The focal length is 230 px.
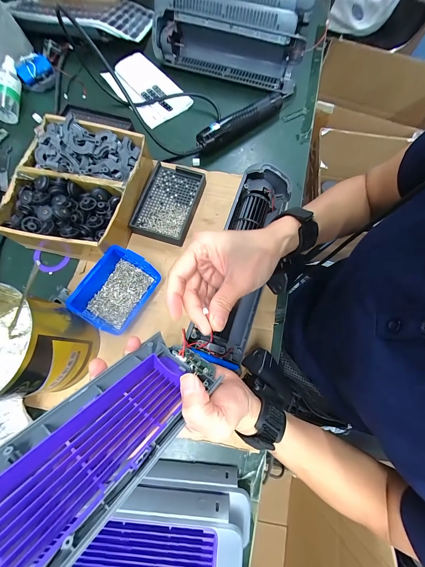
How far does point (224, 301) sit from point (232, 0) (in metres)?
0.74

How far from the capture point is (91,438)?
18.0cm

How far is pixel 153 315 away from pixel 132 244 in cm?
12.9

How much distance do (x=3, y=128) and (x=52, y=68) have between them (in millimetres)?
172

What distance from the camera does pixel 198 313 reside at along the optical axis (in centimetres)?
21.7

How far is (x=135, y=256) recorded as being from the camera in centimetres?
34.8

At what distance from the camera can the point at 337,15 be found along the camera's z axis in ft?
4.16

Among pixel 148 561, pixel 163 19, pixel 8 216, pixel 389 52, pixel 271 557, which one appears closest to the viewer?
pixel 148 561

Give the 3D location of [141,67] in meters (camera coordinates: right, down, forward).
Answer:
(-0.157, -0.479, 0.538)

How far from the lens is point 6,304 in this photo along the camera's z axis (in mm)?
303

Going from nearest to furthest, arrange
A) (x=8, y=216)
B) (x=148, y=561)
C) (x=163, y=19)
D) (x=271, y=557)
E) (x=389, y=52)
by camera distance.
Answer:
(x=148, y=561) → (x=8, y=216) → (x=163, y=19) → (x=271, y=557) → (x=389, y=52)

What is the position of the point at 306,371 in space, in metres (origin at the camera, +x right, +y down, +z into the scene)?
(0.153, 0.143, 0.370)

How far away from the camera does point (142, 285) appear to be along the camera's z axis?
36.7cm

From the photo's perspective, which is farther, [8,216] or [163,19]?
[163,19]

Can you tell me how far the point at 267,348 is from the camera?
0.34 m

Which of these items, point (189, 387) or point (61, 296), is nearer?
point (189, 387)

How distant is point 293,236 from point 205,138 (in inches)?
11.99

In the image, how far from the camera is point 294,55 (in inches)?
20.65

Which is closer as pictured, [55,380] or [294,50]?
[55,380]

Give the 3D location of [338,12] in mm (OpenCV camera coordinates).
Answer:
(664, -1424, 1241)

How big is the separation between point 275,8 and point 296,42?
12.9 centimetres

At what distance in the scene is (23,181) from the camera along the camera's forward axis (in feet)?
1.21

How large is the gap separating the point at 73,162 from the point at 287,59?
20.60 inches
